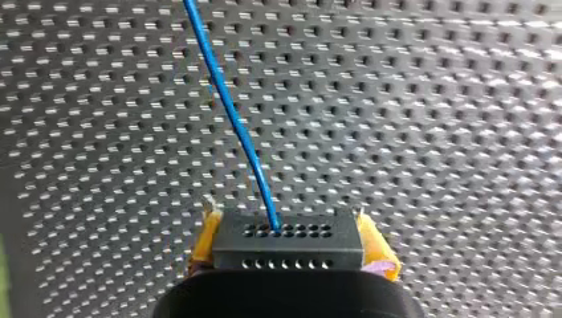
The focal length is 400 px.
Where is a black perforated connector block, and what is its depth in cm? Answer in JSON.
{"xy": [314, 243], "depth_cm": 10.7}
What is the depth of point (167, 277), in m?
0.395
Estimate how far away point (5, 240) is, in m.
0.385
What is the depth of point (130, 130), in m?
0.336
